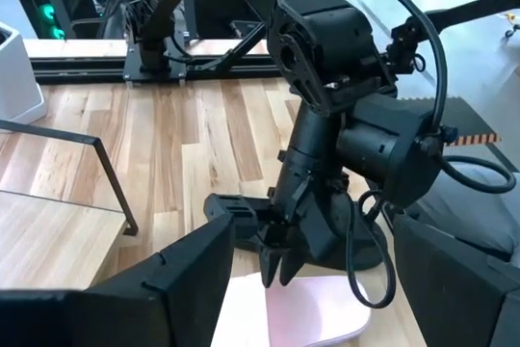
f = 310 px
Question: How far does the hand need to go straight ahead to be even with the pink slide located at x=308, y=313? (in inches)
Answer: About 8.3 in along the axis.

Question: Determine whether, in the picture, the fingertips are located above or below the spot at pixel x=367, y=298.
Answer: The fingertips appear above the spot at pixel x=367, y=298 in the picture.

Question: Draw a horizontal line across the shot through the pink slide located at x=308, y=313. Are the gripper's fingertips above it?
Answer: Yes.

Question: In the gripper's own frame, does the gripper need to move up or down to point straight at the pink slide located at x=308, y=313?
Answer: Shift down.

